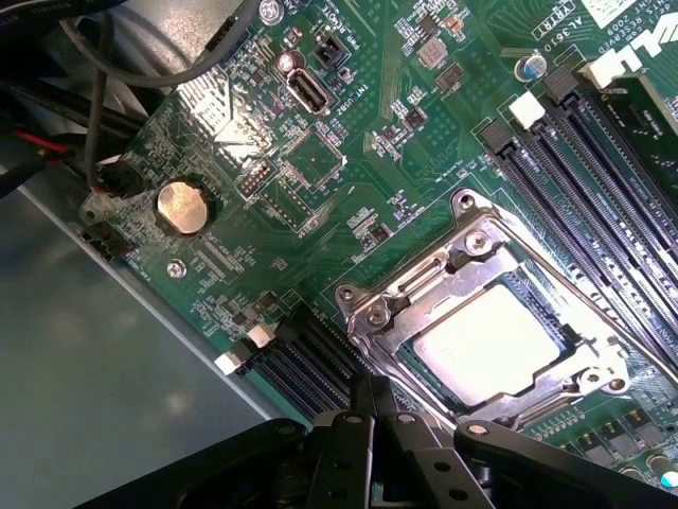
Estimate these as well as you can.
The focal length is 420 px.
distance camera point (99, 427)
Answer in millimetres. Return JSON. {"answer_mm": 202}
In this picture, how far from the camera is the coin battery at pixel (182, 205) (millimetres)? Return JSON. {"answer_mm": 156}
Does the green motherboard at pixel (319, 159) lie beyond 300 millimetres of the camera? Return JSON. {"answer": false}
What's the 3D distance the cpu at pixel (498, 344) to the green motherboard at pixel (319, 159) (millimetres)? Return JSON. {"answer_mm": 94}
Calculate the distance from point (176, 51) to point (129, 128). Answer in millimetres. Return JSON. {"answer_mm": 35}
How much distance separates the camera from point (176, 51) (millimetres)? Return JSON. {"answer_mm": 153}
Distance of the cpu at pixel (498, 344) from camera < 100 millimetres? Return JSON. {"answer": false}
